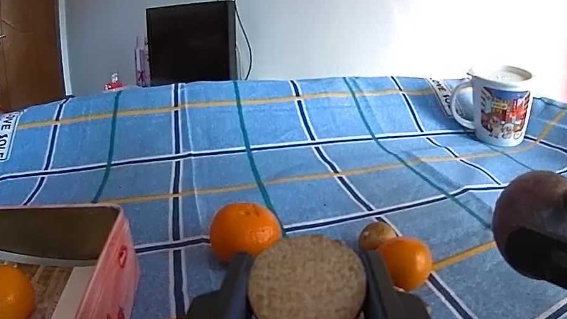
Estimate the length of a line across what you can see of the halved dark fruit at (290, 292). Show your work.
True span ≈ 3.2 cm
Endpoints: (247, 281), (360, 312)
Apparent span = √((360 - 247)² + (312 - 281)²) = 117 px
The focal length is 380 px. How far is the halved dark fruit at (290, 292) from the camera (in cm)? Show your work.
Distance = focal length × true span / apparent span = 380 × 3.2 / 117 = 10.4 cm
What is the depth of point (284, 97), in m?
0.483
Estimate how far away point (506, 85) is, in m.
0.428
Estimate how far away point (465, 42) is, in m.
1.141
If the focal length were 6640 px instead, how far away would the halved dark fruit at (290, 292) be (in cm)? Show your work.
Distance = focal length × true span / apparent span = 6640 × 3.2 / 117 = 181.6 cm
